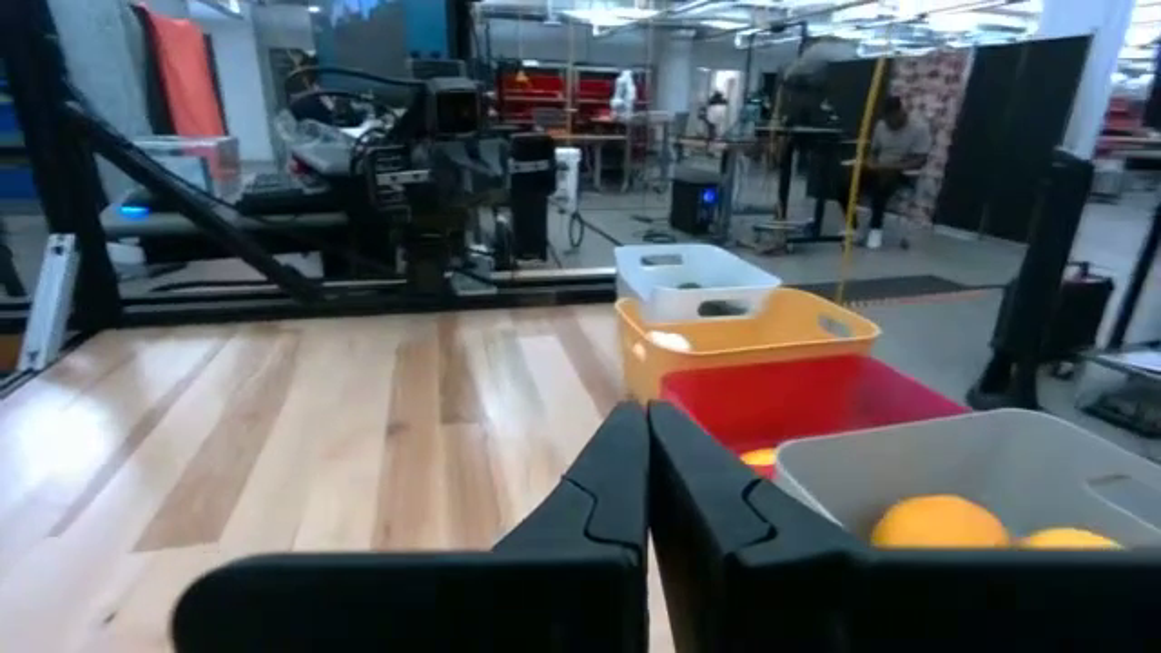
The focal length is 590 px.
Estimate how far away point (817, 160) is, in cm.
508.0
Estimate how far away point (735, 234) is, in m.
5.08
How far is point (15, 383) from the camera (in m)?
0.52
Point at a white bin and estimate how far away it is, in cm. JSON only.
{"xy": [659, 272], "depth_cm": 76.5}
